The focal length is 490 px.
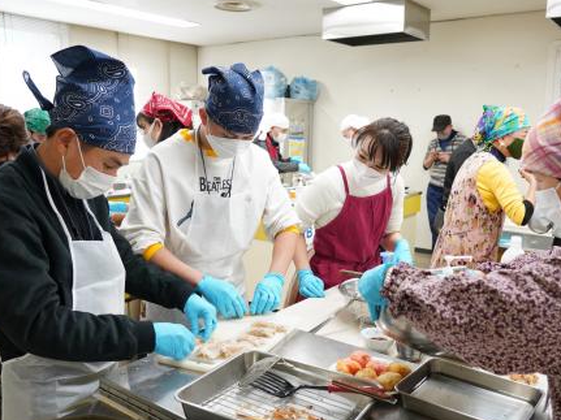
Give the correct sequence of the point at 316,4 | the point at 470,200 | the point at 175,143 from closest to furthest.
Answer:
the point at 175,143 < the point at 470,200 < the point at 316,4

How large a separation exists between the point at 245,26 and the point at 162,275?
568 cm

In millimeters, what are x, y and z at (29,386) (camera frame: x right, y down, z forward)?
(-665, 471, 1339)

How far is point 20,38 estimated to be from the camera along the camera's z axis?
6533 mm

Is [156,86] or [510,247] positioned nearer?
[510,247]

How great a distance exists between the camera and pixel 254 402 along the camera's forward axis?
125 centimetres

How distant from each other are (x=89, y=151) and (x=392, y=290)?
2.87 ft

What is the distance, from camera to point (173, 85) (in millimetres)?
8375

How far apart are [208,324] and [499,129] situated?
1853mm

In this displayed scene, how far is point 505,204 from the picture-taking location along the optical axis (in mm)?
2382

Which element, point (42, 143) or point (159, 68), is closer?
point (42, 143)

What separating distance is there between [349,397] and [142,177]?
3.82 feet

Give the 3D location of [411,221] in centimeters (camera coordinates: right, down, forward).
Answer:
(160, 14, 587)

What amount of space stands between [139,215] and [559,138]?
57.3 inches

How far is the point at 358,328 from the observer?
1770mm

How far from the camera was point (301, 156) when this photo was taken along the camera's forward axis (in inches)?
287

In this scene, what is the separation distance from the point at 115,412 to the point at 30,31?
21.9 ft

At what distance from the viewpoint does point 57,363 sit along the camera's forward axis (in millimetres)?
1350

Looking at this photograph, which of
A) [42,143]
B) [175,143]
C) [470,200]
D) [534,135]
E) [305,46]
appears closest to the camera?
[534,135]

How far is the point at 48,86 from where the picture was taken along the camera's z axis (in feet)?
22.5

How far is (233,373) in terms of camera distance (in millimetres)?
1340

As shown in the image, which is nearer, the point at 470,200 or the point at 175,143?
the point at 175,143

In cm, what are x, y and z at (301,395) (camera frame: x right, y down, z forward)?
(6, 49, 128)
